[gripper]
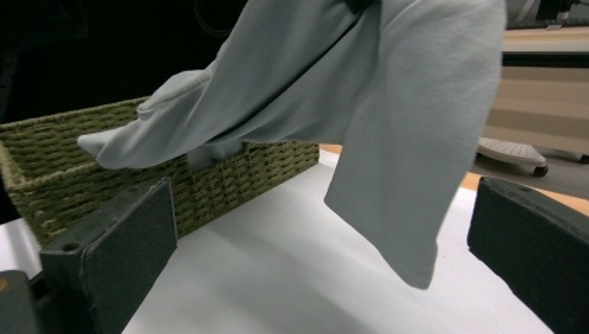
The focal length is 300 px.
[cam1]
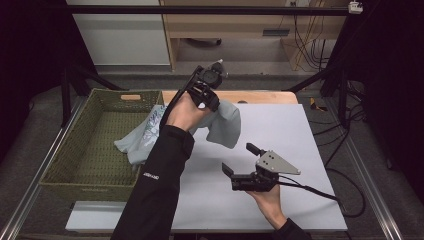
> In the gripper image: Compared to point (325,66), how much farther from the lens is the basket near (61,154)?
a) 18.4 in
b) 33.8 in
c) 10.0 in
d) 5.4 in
c)
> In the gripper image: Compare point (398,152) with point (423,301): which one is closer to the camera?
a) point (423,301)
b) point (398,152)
b)
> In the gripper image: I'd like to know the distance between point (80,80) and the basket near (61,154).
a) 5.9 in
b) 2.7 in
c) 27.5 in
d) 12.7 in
c)
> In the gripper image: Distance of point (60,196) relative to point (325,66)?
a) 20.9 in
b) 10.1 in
b)
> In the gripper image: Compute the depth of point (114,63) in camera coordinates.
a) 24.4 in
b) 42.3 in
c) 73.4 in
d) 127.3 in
b)
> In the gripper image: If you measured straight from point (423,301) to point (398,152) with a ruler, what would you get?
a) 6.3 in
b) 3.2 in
a)
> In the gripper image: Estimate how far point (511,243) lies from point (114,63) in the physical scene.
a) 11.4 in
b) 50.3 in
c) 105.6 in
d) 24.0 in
b)
